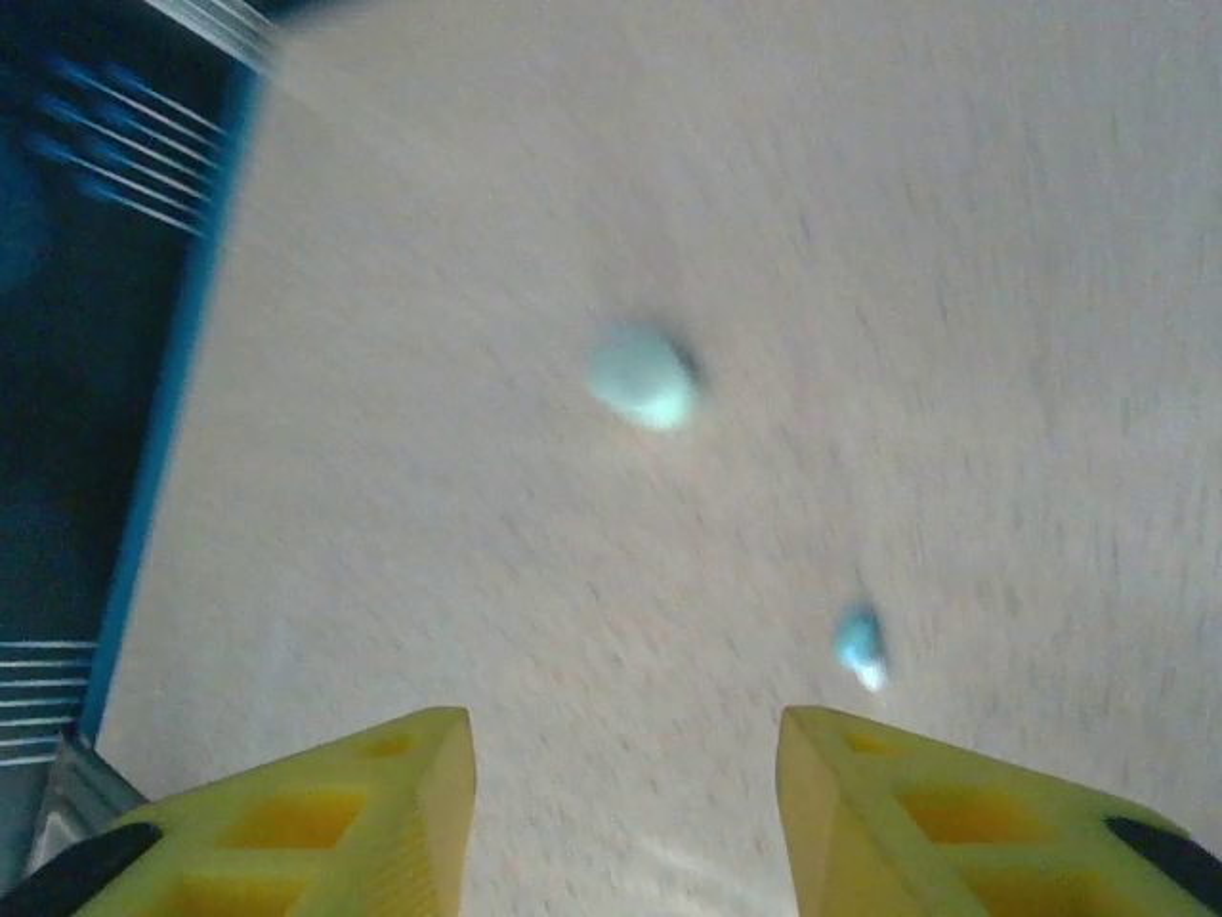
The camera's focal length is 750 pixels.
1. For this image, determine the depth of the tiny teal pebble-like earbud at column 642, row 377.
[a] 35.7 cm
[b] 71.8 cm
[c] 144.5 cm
[a] 35.7 cm
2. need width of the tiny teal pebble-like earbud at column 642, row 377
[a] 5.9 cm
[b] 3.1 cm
[a] 5.9 cm
